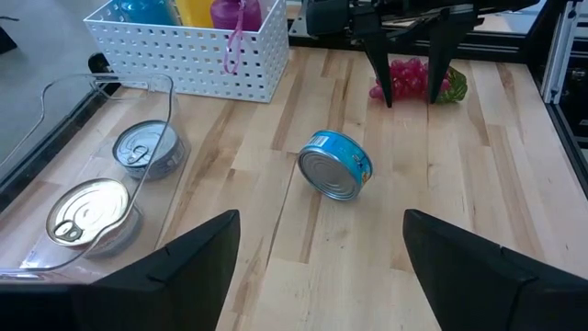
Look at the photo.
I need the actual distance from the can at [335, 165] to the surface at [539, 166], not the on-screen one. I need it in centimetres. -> around 29.1 cm
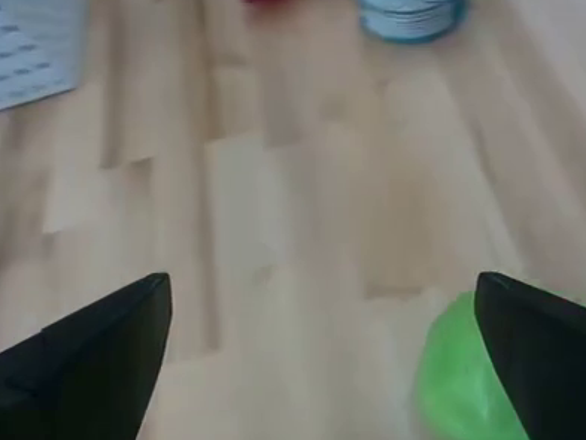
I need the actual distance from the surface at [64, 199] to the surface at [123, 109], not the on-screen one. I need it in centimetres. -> around 8.8 cm
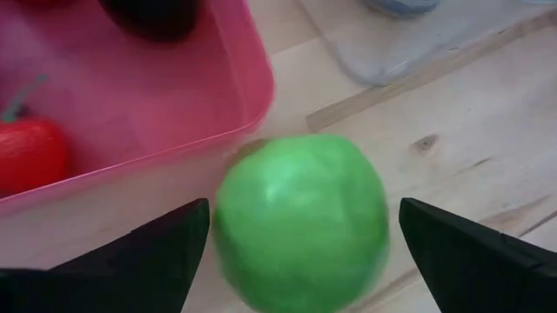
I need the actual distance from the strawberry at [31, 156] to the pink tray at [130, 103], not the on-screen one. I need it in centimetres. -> around 5.4 cm
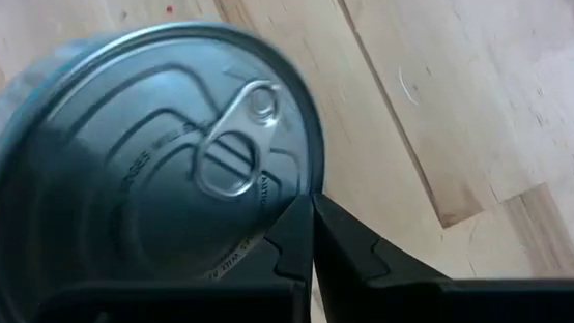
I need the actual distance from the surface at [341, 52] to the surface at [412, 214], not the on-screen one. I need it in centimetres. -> around 6.9 cm
